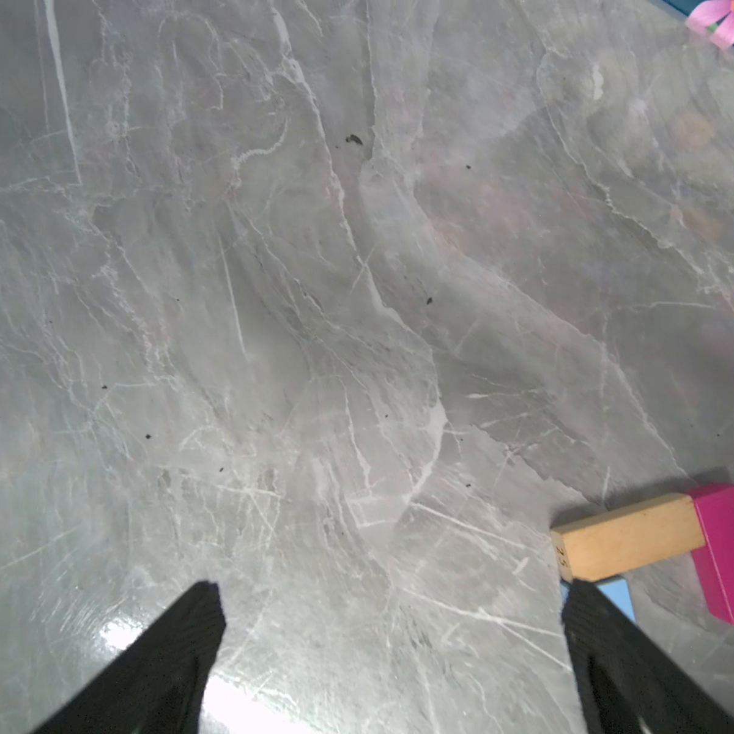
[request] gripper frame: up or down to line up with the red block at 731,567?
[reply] Down
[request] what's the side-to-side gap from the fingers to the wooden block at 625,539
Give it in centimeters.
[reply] Right: 11.4 cm
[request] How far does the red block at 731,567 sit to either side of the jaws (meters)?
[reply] Right: 0.171 m
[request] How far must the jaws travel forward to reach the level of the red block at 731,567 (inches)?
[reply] Approx. 3.3 in
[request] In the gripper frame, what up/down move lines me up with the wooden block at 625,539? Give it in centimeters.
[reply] Down: 8.0 cm
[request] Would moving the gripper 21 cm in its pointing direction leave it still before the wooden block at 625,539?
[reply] No
